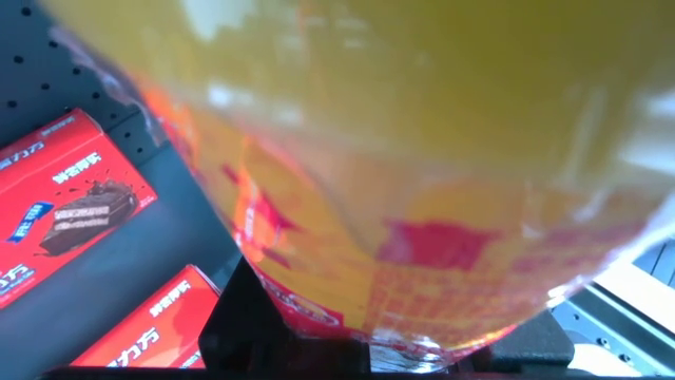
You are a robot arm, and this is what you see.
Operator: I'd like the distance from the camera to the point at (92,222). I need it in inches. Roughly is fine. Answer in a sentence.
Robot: From the viewpoint of this photo, the point at (92,222) is 11 in away.
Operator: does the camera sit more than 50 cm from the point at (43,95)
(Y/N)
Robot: N
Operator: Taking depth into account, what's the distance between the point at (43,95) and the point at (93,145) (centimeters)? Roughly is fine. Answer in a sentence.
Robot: The point at (93,145) lies at a distance from the point at (43,95) of about 6 cm.
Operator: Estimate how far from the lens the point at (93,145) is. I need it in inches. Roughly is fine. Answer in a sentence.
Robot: Along the camera's viewing axis, the point at (93,145) is 10 in out.
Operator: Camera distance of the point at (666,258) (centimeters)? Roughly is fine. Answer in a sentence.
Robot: Relative to the camera, the point at (666,258) sits at a depth of 40 cm.
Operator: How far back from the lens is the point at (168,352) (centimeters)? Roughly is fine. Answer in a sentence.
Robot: The z-distance from the camera to the point at (168,352) is 17 cm.
